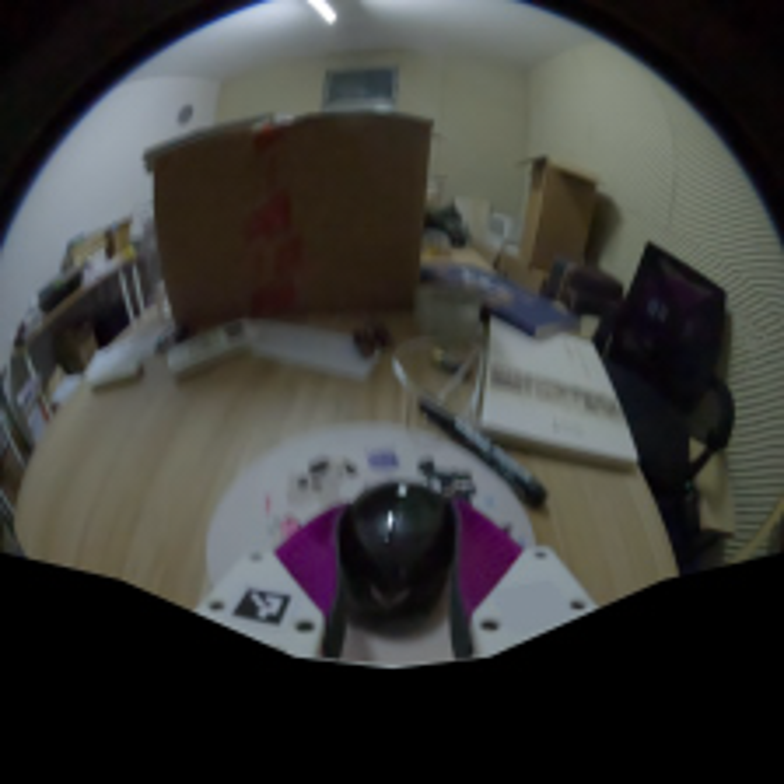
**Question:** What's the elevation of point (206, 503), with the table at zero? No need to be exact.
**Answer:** 0 in

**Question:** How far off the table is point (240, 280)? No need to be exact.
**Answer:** 3 in

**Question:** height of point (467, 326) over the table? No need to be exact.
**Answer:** 1 in

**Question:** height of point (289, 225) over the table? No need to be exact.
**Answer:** 6 in

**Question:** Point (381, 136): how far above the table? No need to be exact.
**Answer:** 11 in

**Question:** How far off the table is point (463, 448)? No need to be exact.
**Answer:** 0 in

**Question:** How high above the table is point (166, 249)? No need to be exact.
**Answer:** 6 in

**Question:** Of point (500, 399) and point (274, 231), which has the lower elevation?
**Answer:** point (500, 399)

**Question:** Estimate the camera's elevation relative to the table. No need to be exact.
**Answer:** 8 in

